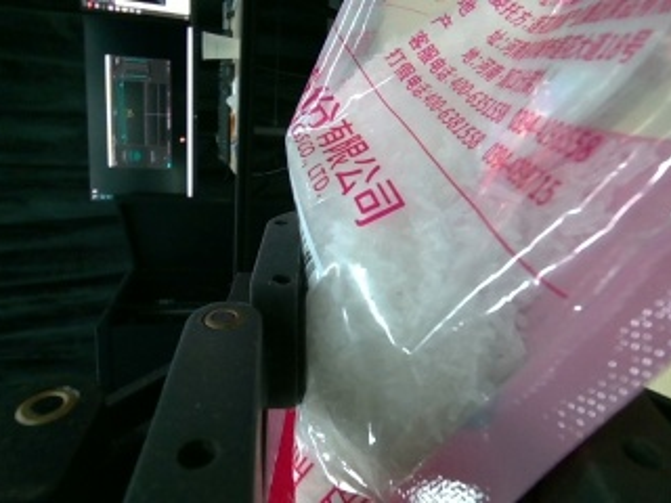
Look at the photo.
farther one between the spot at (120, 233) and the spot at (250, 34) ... The spot at (120, 233)
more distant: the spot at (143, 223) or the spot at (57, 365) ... The spot at (57, 365)
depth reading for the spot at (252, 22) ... 1.16 meters
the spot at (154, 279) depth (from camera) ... 1.88 meters
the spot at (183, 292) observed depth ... 1.90 meters
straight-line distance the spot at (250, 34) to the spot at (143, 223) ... 0.92 meters
